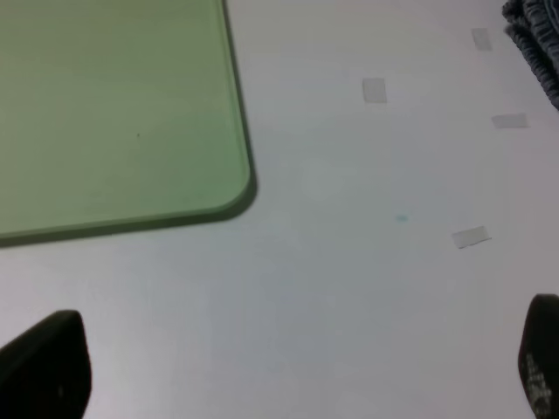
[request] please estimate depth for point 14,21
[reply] Estimated at 49.3 cm.
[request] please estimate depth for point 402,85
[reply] Estimated at 48.3 cm.
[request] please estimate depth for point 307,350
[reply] Estimated at 35.6 cm.
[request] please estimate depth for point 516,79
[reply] Estimated at 49.3 cm.
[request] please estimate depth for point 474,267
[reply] Estimated at 39.4 cm.
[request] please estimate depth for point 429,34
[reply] Estimated at 51.9 cm.
